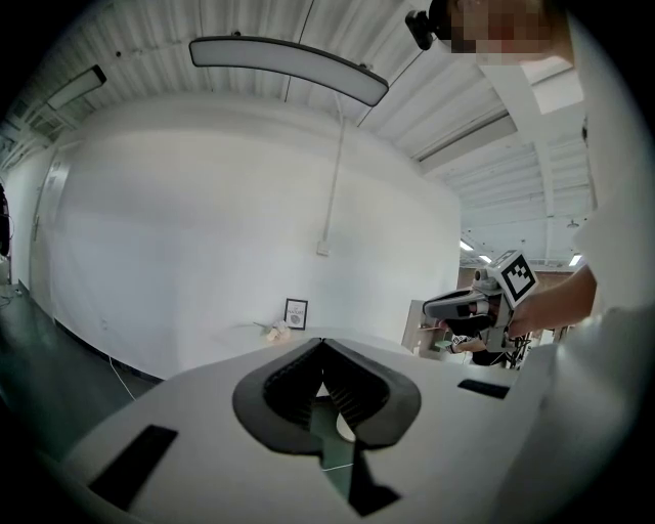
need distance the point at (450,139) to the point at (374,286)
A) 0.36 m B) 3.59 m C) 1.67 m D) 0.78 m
C
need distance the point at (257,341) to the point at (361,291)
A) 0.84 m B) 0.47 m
A
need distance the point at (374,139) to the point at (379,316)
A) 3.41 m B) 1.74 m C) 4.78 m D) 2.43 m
B
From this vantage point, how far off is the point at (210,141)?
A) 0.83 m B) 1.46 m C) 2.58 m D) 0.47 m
A
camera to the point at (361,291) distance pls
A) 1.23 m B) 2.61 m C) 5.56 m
A
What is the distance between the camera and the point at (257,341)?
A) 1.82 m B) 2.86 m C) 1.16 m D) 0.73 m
D
